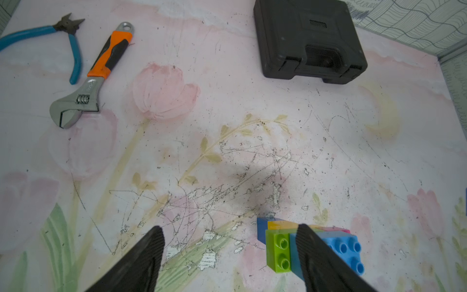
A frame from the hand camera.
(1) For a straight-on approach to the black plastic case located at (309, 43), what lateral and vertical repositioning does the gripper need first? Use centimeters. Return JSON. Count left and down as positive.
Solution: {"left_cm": -16, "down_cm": -11}
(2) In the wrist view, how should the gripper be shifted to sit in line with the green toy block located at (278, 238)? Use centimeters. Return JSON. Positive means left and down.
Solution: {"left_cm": -5, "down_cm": 6}
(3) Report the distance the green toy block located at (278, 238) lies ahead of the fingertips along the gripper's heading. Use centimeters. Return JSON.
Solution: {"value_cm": 4}
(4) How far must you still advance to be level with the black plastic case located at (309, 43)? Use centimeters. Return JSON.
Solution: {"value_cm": 31}
